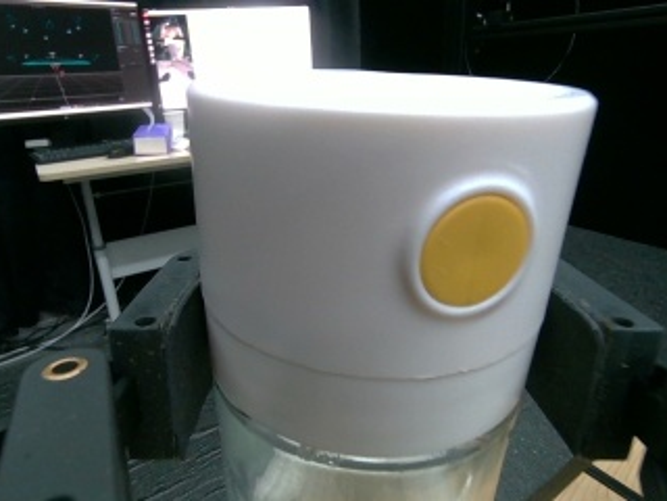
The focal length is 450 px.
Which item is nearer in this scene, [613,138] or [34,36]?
[613,138]

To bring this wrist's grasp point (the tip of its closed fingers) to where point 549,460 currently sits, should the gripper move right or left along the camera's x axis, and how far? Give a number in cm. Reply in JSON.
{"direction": "right", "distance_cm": 7.5}

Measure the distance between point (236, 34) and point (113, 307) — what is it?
113.3 centimetres

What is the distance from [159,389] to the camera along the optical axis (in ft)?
0.225

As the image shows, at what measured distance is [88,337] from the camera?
5.745ft

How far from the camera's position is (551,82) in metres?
1.244

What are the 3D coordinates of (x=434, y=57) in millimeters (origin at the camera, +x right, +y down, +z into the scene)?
(317, -607, 1434)

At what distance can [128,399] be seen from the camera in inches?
2.62

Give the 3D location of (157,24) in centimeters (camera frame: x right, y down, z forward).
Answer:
(-62.5, -80.2, 157.4)

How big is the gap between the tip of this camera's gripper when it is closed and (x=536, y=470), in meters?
0.113

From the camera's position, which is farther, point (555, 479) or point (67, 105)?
point (67, 105)

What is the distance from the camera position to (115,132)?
1.634m

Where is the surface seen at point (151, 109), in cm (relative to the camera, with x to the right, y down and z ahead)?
(-67.2, -51.8, 163.7)

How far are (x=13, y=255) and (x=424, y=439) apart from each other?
2.021 meters

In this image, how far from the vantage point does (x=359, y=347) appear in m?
0.059

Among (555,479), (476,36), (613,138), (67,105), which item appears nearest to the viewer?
(555,479)

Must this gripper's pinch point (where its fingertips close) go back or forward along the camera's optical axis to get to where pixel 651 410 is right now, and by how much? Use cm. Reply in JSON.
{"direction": "back", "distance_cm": 4.5}

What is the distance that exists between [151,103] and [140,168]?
462 mm

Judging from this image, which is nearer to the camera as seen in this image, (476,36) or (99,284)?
(476,36)

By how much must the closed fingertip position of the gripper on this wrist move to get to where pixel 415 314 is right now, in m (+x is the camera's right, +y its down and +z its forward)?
(0.005, 0.000, -0.057)

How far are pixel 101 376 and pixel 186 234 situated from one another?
1868 millimetres

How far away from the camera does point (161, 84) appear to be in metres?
1.632

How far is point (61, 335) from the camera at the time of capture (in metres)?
1.772

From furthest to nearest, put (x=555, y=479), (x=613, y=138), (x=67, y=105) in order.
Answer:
(x=67, y=105)
(x=613, y=138)
(x=555, y=479)

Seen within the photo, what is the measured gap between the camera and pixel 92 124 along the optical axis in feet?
5.231

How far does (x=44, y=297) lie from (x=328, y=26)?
5.177 ft

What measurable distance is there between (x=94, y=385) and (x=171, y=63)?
71.14 inches
